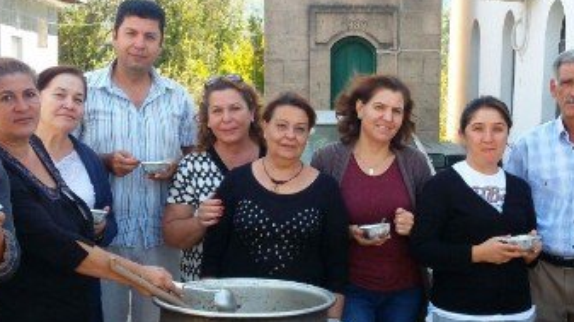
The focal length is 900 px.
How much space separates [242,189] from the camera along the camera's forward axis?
383cm

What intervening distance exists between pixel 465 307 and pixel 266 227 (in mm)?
940

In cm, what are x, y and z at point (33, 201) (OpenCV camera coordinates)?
(-88, 14, 323)

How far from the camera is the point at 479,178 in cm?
395

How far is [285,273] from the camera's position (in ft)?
12.4

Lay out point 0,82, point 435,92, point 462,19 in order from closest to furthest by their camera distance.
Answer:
point 0,82, point 435,92, point 462,19

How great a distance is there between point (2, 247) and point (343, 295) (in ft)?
5.06

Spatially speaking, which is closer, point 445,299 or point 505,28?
point 445,299

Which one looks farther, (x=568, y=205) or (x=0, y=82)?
(x=568, y=205)

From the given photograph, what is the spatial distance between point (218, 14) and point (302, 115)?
1145 inches

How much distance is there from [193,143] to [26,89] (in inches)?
56.7

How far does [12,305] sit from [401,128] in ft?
6.02

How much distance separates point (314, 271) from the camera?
3.78m

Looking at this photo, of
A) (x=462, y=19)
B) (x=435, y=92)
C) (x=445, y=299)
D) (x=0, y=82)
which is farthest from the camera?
(x=462, y=19)

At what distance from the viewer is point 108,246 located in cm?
432

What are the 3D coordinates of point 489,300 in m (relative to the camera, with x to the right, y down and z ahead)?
(0.88, 0.60, 3.84)

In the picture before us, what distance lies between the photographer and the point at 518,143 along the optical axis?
4.37 m

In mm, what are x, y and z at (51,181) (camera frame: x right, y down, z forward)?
(-863, 77, 3410)

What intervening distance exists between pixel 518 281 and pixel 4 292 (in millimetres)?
2097

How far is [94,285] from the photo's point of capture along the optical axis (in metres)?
3.73

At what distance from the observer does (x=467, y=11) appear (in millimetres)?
18974

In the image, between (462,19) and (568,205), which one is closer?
(568,205)

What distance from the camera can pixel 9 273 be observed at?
2.96 meters
